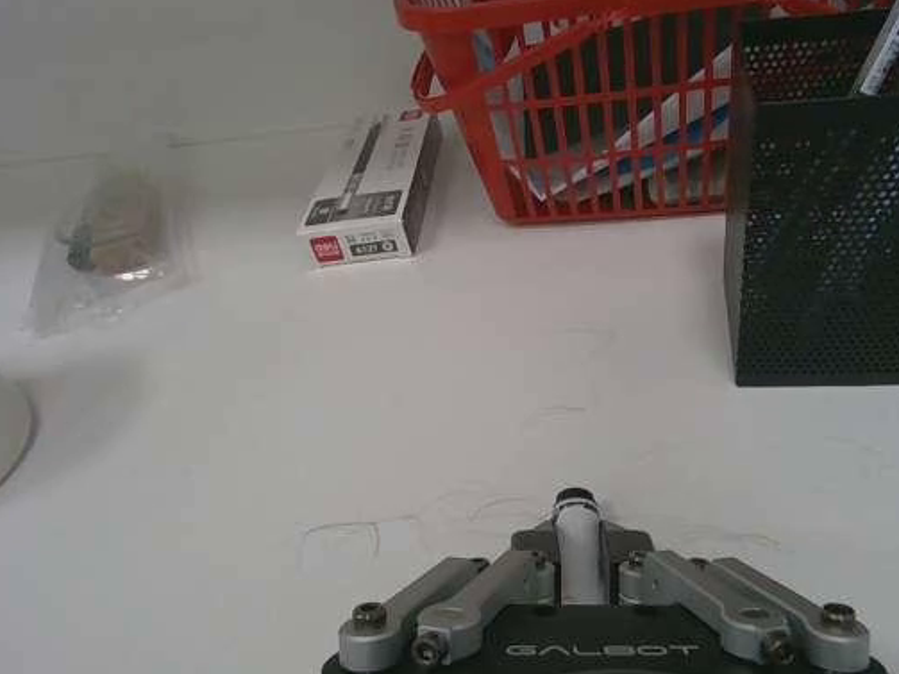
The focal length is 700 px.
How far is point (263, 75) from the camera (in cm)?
48.8
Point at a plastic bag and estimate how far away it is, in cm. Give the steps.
Location: (113, 252)
Edges: (42, 250), (176, 225)
Span in the image = sqrt((176 - 42)**2 + (250 - 225)**2) = 136 px
Physical span ~ 8.0 cm
Distance from the camera = focal length * physical span / span in the image = 700 * 8.0 / 136 = 41.2 cm
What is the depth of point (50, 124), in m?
0.526
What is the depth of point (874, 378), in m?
0.256
